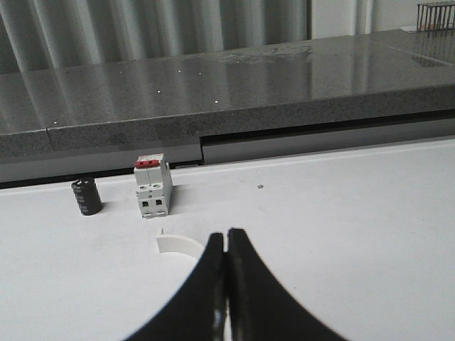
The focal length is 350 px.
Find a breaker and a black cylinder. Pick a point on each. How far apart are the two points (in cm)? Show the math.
Breaker: pixel (152, 172), depth ≈ 45.6 cm
Black cylinder: pixel (84, 187), depth ≈ 47.5 cm
Gap across the image ≈ 9.8 cm
Depth gap = 47.5 - 45.6 = 1.9 cm
Total distance = √(gap across the image² + depth gap²) = √(9.8² + 1.9²) = 10.0 cm
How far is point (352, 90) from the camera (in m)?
0.56
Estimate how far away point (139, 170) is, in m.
0.45
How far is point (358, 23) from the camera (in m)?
1.09
